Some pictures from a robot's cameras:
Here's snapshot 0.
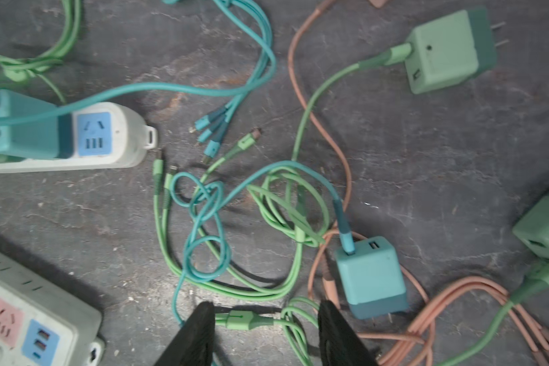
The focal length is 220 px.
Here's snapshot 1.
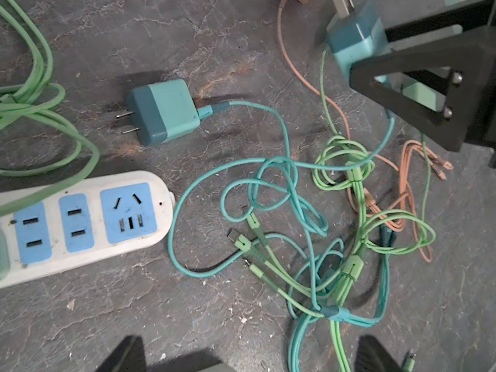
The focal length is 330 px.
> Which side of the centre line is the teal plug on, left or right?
left
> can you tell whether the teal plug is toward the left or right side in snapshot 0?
right
